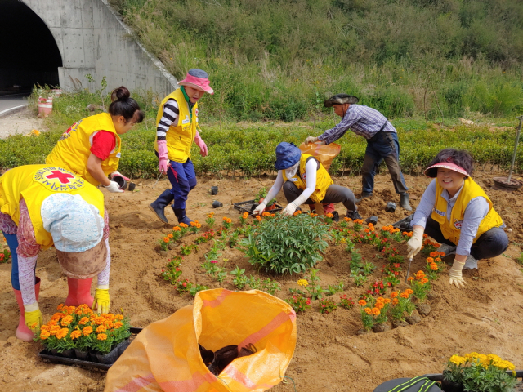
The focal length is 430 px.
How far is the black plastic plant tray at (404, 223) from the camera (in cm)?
498.4
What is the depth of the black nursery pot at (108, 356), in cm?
280.7
